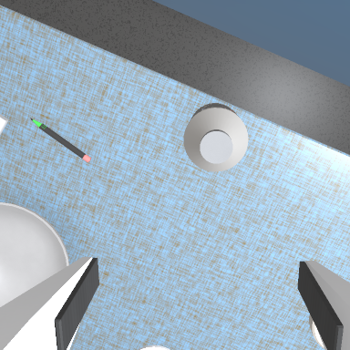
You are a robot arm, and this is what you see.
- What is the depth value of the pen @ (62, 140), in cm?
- approximately 48.0cm
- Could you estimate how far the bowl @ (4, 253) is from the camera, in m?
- approximately 0.534m
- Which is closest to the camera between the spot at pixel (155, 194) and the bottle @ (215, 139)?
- the bottle @ (215, 139)
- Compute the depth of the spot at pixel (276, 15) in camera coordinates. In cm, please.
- approximately 78.7cm
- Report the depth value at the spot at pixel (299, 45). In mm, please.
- approximately 990mm
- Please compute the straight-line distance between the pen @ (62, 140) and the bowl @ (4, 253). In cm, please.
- approximately 19.6cm
